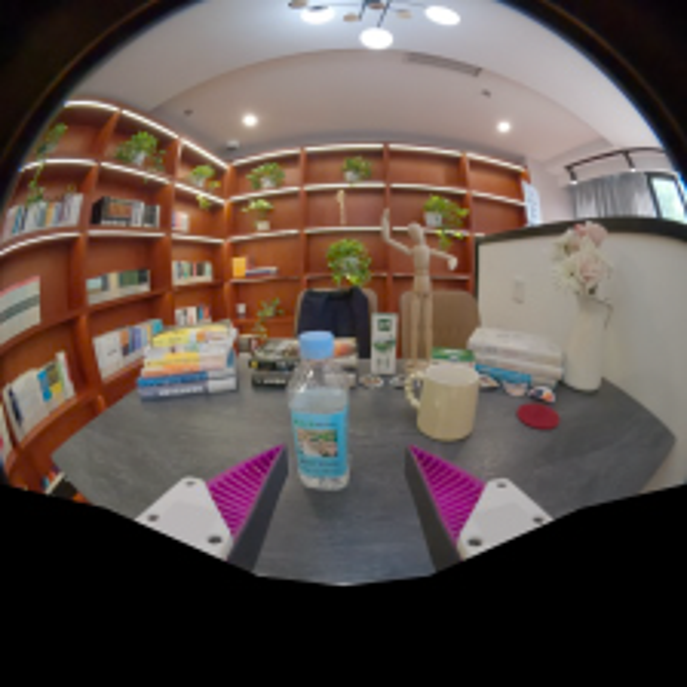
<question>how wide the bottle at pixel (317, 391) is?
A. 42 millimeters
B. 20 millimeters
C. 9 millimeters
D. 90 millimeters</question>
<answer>A. 42 millimeters</answer>
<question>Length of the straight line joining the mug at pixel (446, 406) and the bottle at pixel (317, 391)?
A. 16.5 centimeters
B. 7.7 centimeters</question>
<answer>A. 16.5 centimeters</answer>
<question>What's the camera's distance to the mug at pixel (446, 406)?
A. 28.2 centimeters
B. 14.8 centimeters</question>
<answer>A. 28.2 centimeters</answer>
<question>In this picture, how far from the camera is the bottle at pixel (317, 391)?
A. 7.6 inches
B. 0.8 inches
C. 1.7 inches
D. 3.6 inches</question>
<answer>A. 7.6 inches</answer>
